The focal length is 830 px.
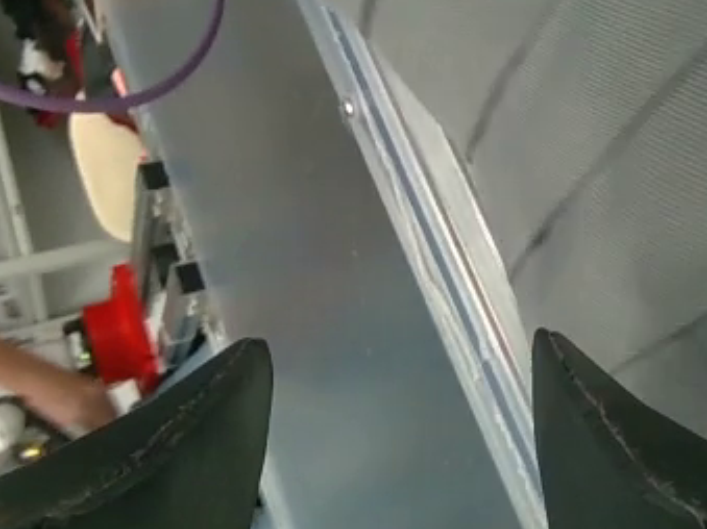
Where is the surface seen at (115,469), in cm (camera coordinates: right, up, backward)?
(-2.4, -2.1, -8.8)

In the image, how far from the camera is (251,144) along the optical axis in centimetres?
59.1

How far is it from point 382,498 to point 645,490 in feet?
1.504

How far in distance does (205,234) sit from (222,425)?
677 mm

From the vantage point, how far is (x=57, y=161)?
2042mm

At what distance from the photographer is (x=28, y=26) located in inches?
81.73

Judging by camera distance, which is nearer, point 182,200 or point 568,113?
point 568,113

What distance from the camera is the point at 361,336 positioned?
485 millimetres

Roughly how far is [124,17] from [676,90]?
2.606 feet

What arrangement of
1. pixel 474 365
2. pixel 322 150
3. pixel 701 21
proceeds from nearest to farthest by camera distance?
1. pixel 701 21
2. pixel 474 365
3. pixel 322 150

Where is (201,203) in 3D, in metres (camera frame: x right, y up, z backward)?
(-0.137, 0.056, -0.766)

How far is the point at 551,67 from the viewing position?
20.5cm

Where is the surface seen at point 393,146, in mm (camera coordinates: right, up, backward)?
(19, 57, -396)

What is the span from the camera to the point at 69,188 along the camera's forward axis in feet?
6.598

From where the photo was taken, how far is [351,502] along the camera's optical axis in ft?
1.887

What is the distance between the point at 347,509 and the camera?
1.931 feet

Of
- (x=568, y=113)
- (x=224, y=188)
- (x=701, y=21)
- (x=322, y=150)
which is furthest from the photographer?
(x=224, y=188)

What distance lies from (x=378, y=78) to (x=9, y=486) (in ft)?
1.083

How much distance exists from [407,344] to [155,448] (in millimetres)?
342

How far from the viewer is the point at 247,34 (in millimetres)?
543

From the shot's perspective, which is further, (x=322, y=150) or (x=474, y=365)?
(x=322, y=150)

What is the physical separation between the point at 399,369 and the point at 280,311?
191mm

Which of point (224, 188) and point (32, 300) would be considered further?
point (32, 300)
